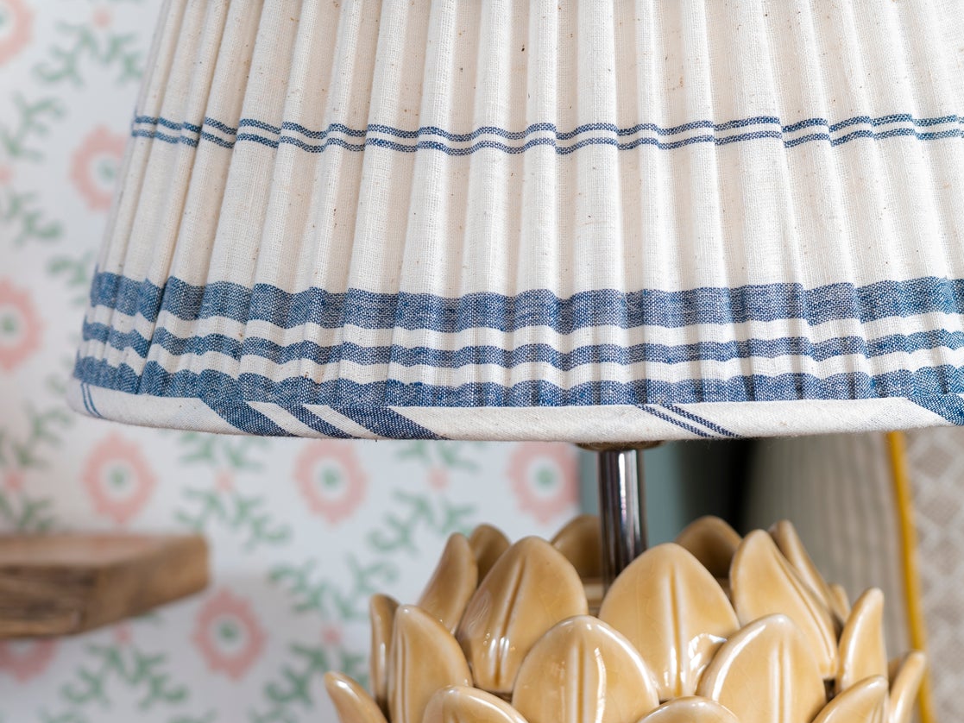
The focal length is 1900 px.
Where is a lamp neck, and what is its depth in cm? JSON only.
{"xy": [620, 509], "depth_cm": 71.4}
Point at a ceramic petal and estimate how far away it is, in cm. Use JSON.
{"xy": [583, 694], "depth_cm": 61.2}
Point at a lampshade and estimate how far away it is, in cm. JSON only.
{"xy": [611, 94], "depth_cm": 56.4}
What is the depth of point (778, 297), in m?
0.55
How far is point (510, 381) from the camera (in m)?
0.55
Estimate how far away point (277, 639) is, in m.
1.04
